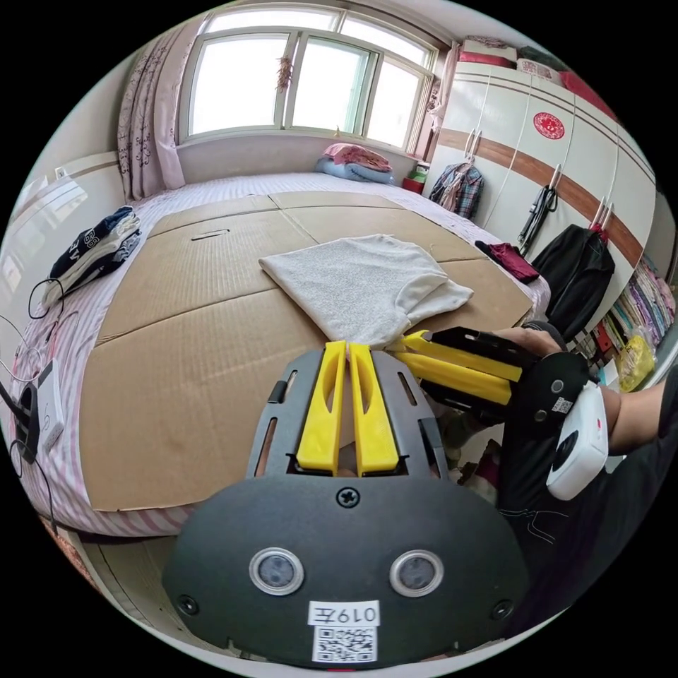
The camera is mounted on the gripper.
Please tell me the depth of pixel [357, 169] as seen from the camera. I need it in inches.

About 76.0 inches from the camera.

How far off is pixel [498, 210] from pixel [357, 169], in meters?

Best guess: 2.068 meters.

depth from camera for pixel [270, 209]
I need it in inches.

Its depth is about 34.1 inches.

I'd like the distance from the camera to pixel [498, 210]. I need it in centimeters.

Maybe 193.5 centimeters.

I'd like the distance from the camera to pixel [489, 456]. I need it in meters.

The depth is 0.607 meters.

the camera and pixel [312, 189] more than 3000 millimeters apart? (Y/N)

N

